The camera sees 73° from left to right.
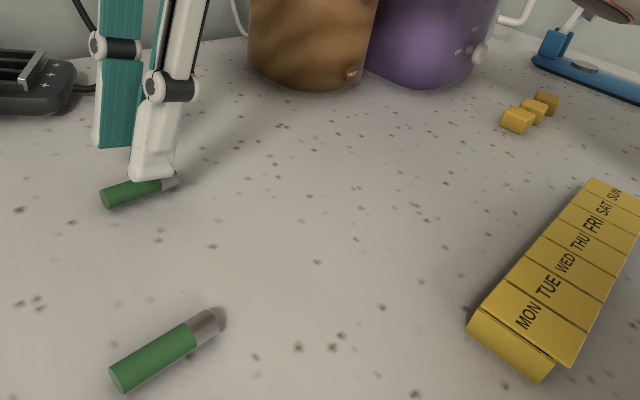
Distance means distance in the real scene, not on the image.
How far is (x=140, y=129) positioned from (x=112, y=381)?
0.426ft

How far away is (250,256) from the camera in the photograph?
268 mm

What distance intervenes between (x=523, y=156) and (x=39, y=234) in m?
0.418

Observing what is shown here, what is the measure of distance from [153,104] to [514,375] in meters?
0.242

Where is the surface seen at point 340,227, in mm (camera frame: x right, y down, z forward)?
(14, 19, 304)

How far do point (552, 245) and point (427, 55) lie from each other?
0.289 meters

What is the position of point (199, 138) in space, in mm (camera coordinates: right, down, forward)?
(-101, -52, 365)

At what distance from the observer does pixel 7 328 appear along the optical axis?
8.09 inches

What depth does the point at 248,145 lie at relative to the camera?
369mm

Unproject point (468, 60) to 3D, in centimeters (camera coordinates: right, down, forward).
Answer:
(19.0, -17.8, 55.5)

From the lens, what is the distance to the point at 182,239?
0.270 metres

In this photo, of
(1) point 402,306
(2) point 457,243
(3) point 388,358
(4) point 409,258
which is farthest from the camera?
(2) point 457,243

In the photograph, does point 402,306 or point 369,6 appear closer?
point 402,306

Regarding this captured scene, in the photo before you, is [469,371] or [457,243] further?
[457,243]

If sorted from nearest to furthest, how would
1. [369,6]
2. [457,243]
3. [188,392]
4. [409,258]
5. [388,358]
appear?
[188,392], [388,358], [409,258], [457,243], [369,6]

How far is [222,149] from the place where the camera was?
35.8 centimetres

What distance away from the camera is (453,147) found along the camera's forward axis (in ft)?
1.408

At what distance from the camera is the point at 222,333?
0.729 ft

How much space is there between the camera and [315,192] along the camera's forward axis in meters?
0.332

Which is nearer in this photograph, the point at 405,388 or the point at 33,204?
the point at 405,388

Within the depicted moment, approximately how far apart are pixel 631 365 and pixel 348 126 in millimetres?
287

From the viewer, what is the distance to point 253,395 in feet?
0.655

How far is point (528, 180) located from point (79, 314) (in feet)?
1.217
